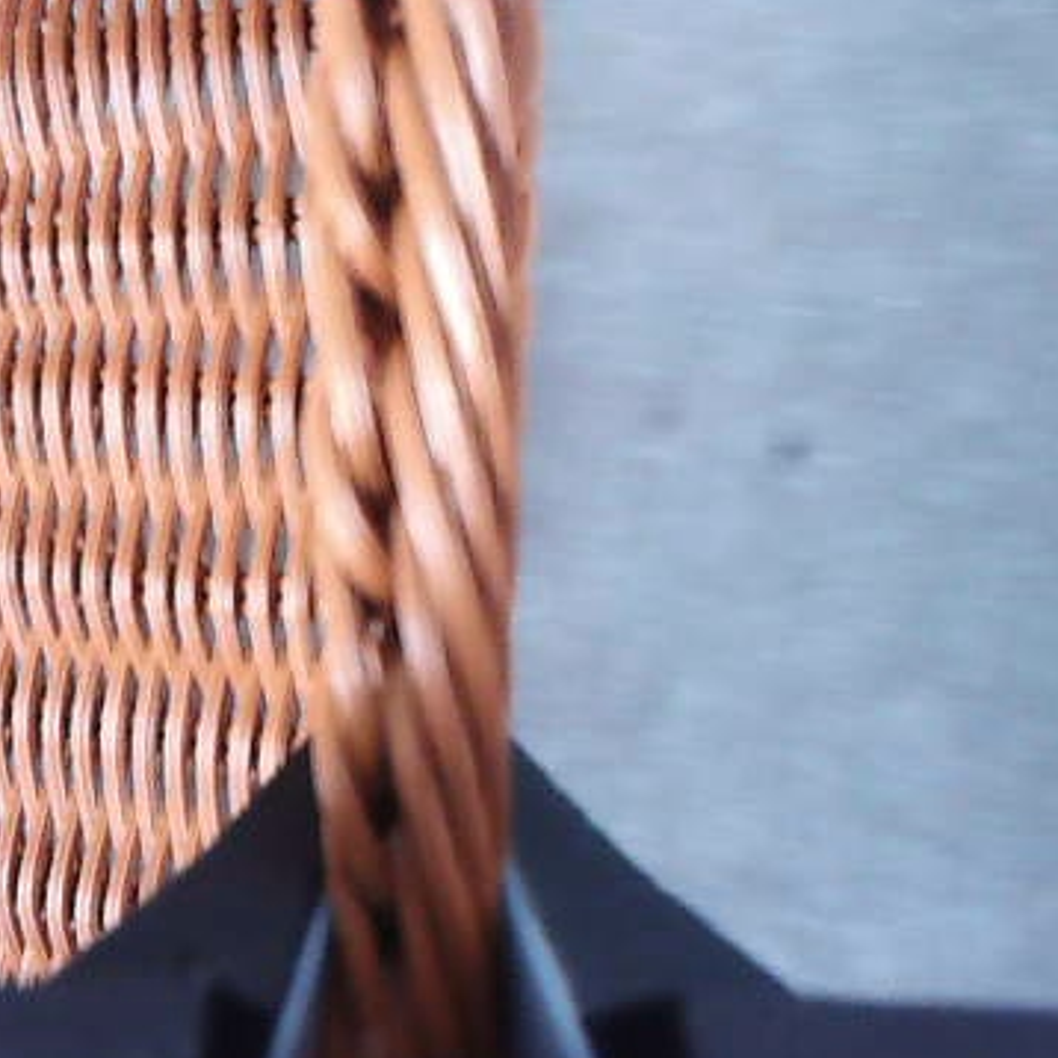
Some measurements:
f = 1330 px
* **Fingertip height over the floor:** 4.9 inches
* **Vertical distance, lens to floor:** 9.8 inches
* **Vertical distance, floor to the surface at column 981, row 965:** 0.0 inches
